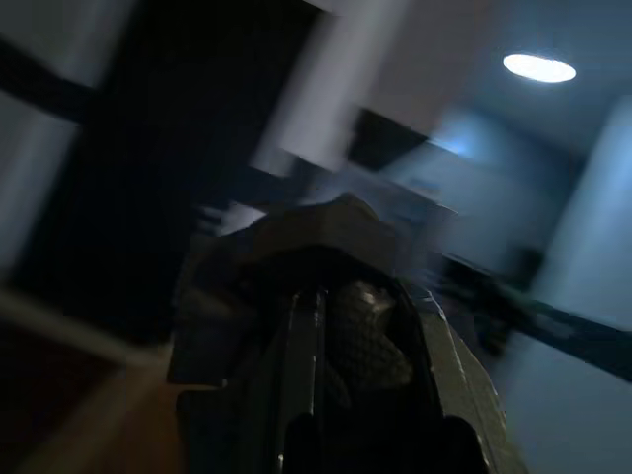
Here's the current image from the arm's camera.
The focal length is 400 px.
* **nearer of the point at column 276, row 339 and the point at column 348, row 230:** The point at column 276, row 339.
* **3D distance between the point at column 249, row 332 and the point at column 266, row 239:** 3 cm.
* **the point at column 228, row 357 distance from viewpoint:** 12 cm.
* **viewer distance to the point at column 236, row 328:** 12 cm.
